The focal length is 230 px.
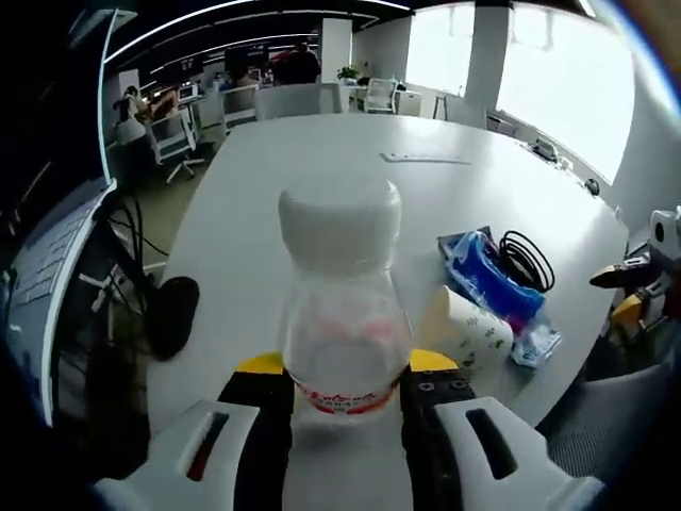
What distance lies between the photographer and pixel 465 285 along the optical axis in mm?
225

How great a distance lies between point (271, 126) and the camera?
0.742 m

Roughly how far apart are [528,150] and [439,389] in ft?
5.554

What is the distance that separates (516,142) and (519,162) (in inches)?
29.82

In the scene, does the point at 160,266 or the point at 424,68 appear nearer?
the point at 160,266

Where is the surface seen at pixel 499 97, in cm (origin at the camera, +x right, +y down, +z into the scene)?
(193.1, -198.1, 183.3)

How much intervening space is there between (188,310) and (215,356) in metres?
0.061

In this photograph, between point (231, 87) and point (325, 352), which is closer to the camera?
point (325, 352)

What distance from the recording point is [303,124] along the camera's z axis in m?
0.747

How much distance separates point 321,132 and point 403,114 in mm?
3027

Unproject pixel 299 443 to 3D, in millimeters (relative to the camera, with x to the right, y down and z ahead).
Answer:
(-39, 155, 131)

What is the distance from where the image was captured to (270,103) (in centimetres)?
84.7

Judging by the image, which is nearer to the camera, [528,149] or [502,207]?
[502,207]

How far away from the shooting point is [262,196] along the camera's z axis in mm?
371

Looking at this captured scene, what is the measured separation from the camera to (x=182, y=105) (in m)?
2.029

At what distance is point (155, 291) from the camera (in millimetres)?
190

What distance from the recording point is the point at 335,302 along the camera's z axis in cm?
7.2
